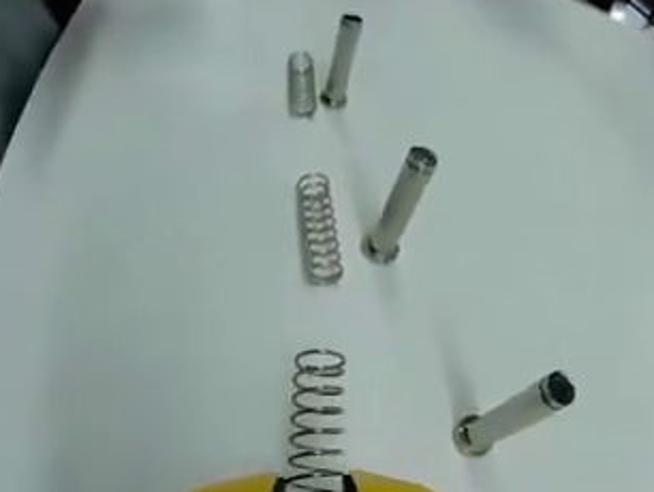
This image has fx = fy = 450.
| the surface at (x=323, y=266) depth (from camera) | 19.3 centimetres |
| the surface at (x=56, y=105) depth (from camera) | 23.0 centimetres |
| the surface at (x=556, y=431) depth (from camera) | 16.7 centimetres |
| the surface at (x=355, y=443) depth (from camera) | 15.0 centimetres |
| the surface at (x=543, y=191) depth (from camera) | 26.2 centimetres |
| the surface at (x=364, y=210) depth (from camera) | 21.9 centimetres |
